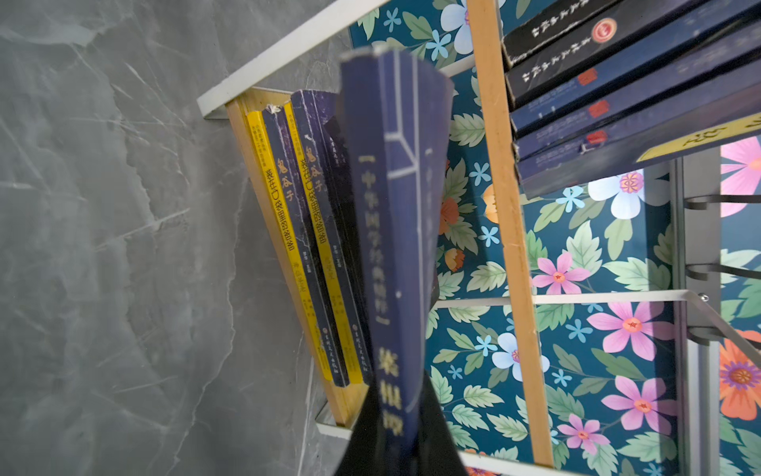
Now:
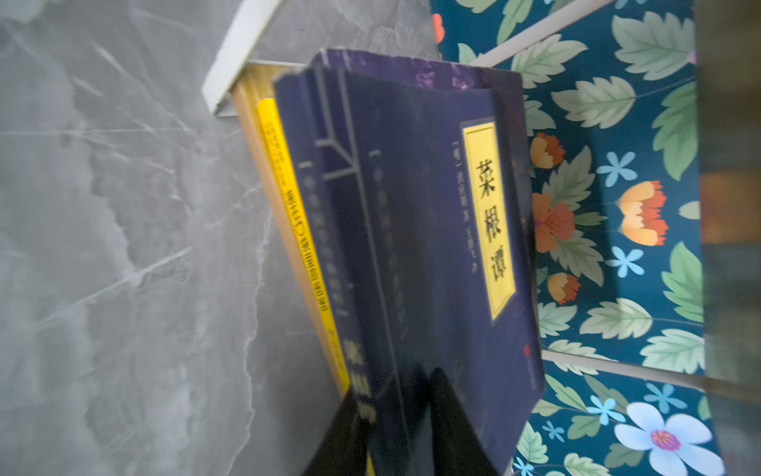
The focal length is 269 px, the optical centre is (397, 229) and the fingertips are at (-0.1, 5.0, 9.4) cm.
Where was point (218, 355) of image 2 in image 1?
[210, 286]
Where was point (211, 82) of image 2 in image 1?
[208, 95]
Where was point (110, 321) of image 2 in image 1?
[140, 252]
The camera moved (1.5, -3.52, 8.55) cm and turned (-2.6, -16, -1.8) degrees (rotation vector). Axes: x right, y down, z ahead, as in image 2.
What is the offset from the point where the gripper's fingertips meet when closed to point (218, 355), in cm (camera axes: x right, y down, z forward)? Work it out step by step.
In image 1: (210, 286)
Lens distortion: small
Corrected for the turn = (210, 286) rotated by (2.6, 16, 1.8) degrees = (305, 263)
Shift in y = 263 - 355 = -92 px
Pixels from centre = 263 - 229 = 34 px
Depth = (focal length * move down - pixels from centre * move ahead) / shift = (269 * (-3.52) - 34 * 8.55) / (-92) = (-946.88 - 290.7) / (-92) = -1237.58 / (-92) = 13.5 cm
Right of the camera ≈ -9.1 cm
Down from the camera ≈ 5.9 cm
From the fingertips = (right, down, depth) - fingertips = (-9.1, 5.9, 13.5) - (-0.1, 5.0, 9.4) = (-9.0, 0.9, 4.1) cm
Between the fingers? no
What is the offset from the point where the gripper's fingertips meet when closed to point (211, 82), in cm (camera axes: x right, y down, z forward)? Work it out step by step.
In image 1: (208, 95)
Lens distortion: small
Corrected for the turn = (208, 95) rotated by (2.6, 16, 1.8) degrees = (305, 95)
Shift in x = 305 - 211 = 94 px
Pixels from centre = 305 - 397 = -92 px
Depth = (focal length * move right - pixels from centre * move ahead) / shift = (269 * 1.5 - (-92) * 8.55) / 94 = (403.5 - (-786.6)) / 94 = 1190.1 / 94 = 12.7 cm
Right of the camera ≈ -8.8 cm
Down from the camera ≈ -6.5 cm
From the fingertips = (right, down, depth) - fingertips = (-8.8, -6.5, 12.7) - (-0.1, 5.0, 9.4) = (-8.7, -11.5, 3.3) cm
Between the fingers? no
